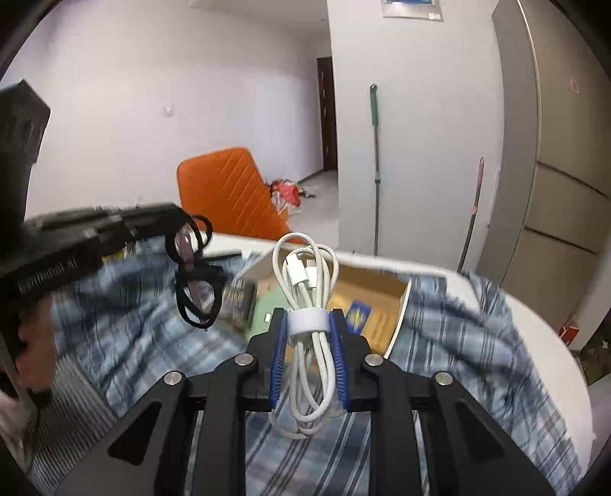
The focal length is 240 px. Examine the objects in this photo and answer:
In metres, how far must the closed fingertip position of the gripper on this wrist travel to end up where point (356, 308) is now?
0.154

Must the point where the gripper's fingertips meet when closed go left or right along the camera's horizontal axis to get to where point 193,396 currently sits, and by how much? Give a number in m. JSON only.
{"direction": "left", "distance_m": 0.038}

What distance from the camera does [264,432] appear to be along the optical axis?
7.58 inches

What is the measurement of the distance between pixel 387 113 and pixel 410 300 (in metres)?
1.127

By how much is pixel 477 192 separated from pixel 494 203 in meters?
0.373

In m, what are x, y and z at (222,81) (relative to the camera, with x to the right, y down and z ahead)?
(-0.796, -1.698, 1.735)

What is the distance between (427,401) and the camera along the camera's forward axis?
0.061 metres

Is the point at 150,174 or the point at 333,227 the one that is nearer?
the point at 150,174

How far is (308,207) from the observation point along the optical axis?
9.006 ft

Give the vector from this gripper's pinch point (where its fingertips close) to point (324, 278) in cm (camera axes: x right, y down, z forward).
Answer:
(1.1, -2.3, 0.5)

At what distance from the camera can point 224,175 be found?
0.907 m

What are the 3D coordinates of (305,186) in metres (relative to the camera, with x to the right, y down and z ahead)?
(0.018, -1.046, 3.454)

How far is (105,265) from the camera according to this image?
0.304 meters

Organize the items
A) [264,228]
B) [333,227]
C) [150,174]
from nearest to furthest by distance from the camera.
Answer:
[264,228]
[150,174]
[333,227]

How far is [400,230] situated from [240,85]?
2.167 meters

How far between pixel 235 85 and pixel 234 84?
13 mm

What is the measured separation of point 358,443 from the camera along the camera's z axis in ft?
0.575

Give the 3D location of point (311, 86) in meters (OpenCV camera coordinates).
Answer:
(0.120, -2.797, 3.151)

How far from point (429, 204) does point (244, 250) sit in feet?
3.665

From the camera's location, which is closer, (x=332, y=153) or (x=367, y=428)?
(x=367, y=428)

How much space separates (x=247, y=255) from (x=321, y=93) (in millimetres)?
4033

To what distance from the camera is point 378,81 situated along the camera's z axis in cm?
95.4

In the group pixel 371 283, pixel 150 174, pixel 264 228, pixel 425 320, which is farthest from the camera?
pixel 150 174

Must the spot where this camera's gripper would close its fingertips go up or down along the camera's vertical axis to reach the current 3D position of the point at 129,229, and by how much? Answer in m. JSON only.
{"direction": "up", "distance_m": 0.050}

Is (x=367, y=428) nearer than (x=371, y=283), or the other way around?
(x=367, y=428)

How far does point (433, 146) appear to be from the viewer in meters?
1.013

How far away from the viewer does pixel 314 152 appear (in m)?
3.766
